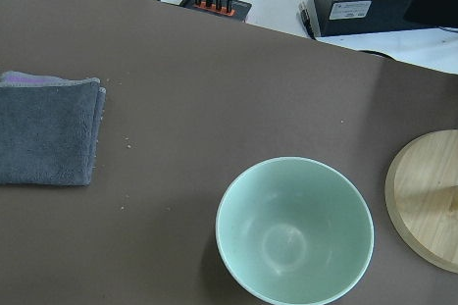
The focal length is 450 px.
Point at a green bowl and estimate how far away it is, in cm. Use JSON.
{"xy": [295, 223], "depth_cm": 43.5}
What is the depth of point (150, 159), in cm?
47.4
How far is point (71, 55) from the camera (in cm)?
51.9
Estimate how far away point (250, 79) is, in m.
0.506
